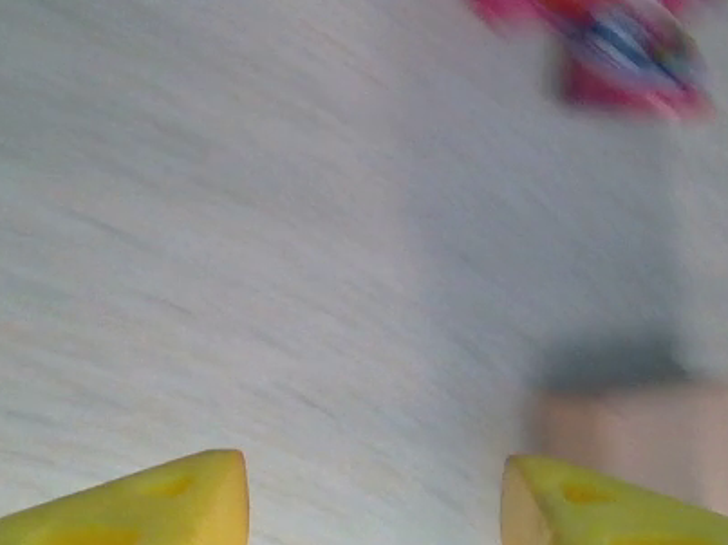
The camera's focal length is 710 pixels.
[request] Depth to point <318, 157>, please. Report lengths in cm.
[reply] Estimated at 26.6 cm.
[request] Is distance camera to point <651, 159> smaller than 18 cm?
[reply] no
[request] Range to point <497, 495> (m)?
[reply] I'd estimate 0.322 m.
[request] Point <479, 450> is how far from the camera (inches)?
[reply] Around 12.5 in.
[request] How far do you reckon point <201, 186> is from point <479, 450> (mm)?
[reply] Somewhere around 172 mm.
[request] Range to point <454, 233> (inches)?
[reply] It's about 12.3 in away.
